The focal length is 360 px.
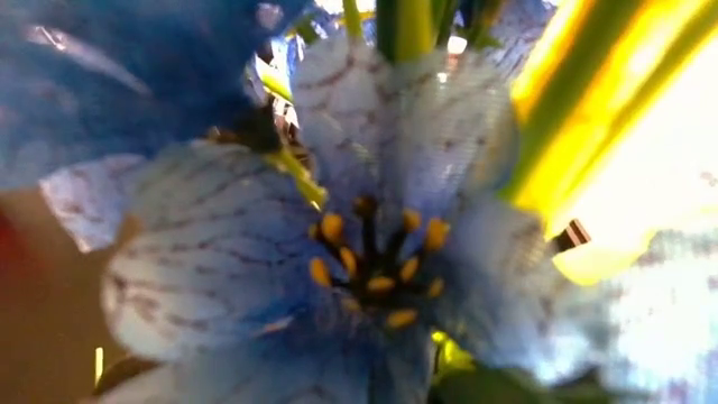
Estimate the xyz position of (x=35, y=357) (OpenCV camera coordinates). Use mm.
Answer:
(-279, 131, 306)

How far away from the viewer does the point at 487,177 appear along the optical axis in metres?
0.071

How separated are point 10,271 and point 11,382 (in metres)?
0.126

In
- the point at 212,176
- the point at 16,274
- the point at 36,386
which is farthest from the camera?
the point at 16,274

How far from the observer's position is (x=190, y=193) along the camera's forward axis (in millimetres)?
67

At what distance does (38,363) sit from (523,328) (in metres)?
0.401

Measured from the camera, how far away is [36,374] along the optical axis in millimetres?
297

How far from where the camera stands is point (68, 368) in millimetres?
299

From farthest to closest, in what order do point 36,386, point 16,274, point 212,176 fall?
point 16,274 → point 36,386 → point 212,176

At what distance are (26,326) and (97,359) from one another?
0.085 meters

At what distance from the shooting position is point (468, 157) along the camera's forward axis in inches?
2.76

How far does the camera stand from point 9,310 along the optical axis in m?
0.336

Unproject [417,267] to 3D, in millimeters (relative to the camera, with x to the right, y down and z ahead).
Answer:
(11, 13, 76)

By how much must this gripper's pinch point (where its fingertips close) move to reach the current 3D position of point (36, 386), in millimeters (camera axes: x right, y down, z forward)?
(-274, 129, 182)

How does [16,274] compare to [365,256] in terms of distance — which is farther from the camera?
[16,274]

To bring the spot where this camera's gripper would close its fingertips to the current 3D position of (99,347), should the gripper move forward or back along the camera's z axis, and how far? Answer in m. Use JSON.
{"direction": "forward", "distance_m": 0.200}

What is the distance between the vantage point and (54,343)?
1.027ft

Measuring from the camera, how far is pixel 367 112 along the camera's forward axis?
0.071 m

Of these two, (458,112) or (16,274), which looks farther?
(16,274)

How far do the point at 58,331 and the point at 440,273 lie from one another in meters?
0.391

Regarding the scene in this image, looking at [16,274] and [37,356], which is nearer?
[37,356]

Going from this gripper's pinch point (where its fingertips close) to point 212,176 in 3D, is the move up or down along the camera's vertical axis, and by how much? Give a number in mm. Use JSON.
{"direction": "up", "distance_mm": 23}

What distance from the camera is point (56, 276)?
0.357 m

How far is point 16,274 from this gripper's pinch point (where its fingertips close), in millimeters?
441

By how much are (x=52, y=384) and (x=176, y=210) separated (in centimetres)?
34.5

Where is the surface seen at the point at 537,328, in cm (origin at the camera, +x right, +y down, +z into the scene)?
(2.9, 2.1, 6.1)
